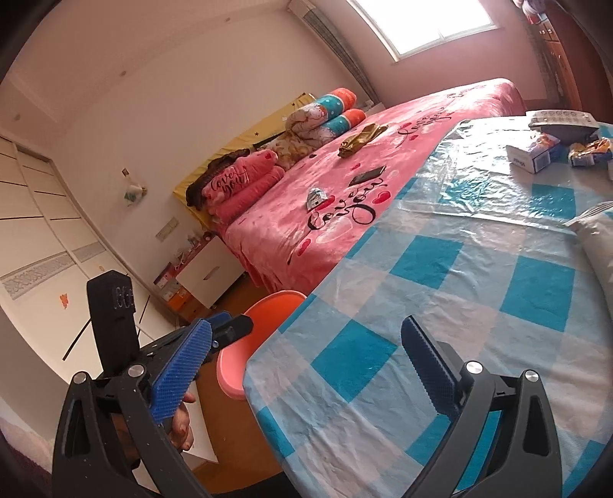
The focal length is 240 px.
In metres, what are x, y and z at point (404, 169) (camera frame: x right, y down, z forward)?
(0.273, -0.240, 0.604)

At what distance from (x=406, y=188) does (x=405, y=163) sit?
39.7 cm

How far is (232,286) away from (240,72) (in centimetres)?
228.7

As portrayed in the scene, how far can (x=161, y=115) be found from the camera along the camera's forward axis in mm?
1684

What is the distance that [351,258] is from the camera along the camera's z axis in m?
0.267

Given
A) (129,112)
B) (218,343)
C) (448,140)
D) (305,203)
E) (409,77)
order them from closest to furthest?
(218,343)
(448,140)
(305,203)
(129,112)
(409,77)

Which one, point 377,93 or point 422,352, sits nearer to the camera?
point 422,352

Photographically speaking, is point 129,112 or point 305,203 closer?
point 305,203

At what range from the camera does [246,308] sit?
62.85 inches

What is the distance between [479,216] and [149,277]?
7.990ft

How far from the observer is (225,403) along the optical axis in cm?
105.1

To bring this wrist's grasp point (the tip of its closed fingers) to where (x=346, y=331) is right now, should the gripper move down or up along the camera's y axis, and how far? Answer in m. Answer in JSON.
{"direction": "down", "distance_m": 0.031}

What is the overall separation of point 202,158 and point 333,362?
2326 millimetres

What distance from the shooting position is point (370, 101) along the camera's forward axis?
2.452 meters

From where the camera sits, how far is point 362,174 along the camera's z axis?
31.75 inches

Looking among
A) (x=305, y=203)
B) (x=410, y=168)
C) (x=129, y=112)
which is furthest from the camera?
(x=129, y=112)

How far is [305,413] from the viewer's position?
0.504ft

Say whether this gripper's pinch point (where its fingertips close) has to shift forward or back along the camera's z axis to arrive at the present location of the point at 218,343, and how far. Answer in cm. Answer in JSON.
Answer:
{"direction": "forward", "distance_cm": 3.4}

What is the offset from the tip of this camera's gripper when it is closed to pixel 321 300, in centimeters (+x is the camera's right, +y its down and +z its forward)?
(1.2, 1.2, 11.6)

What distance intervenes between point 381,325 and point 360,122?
2258 millimetres

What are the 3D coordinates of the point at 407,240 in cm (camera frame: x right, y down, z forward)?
(10.4, -1.4, 23.3)

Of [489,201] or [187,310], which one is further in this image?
[187,310]

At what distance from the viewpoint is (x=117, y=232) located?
1.687 m

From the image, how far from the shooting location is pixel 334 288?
247 millimetres

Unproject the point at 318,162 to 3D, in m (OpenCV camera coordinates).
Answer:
(0.065, -0.593, 1.452)

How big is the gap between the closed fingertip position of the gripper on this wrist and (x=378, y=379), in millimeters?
74

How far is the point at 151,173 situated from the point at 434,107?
2.304m
